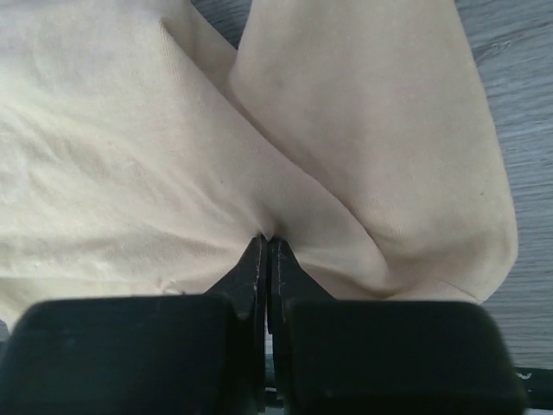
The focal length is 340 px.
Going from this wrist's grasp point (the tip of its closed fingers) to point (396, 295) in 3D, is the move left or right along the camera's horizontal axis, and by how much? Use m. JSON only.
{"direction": "right", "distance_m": 0.055}

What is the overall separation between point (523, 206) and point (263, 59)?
12.2cm

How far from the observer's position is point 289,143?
142mm

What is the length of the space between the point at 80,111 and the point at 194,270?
0.087 m

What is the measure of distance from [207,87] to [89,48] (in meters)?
0.048

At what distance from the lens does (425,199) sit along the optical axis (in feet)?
0.449

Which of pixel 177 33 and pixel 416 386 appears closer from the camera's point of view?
pixel 416 386

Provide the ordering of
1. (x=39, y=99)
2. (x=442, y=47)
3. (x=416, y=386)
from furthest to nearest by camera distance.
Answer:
(x=39, y=99) > (x=442, y=47) > (x=416, y=386)

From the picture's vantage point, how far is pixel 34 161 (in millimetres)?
161

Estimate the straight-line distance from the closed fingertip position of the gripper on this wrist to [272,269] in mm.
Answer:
45

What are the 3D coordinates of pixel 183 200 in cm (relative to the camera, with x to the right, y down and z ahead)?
(-4.2, -0.3, 15.0)

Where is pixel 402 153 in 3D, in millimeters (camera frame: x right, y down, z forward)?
(50, -22, 136)

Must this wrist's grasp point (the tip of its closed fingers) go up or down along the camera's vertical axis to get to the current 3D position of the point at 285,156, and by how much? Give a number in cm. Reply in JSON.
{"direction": "up", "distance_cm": 4.0}

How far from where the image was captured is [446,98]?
12.7cm

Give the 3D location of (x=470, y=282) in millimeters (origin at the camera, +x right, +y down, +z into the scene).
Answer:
(80, 31, 139)

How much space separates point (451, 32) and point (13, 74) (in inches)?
6.82

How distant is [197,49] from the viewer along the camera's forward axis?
0.436ft

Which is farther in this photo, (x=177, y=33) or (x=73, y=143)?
(x=73, y=143)

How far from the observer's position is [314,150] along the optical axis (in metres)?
0.142

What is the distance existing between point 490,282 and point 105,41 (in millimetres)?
180

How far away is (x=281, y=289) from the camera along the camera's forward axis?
0.087 metres

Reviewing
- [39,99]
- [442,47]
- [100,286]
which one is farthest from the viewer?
[100,286]

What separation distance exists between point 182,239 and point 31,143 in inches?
3.34

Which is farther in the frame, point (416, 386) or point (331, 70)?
point (331, 70)

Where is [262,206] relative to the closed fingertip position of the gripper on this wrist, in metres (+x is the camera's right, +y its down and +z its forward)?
(-0.004, -0.018, -0.007)

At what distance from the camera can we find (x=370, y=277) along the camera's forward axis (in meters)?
0.149

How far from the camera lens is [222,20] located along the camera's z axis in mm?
150
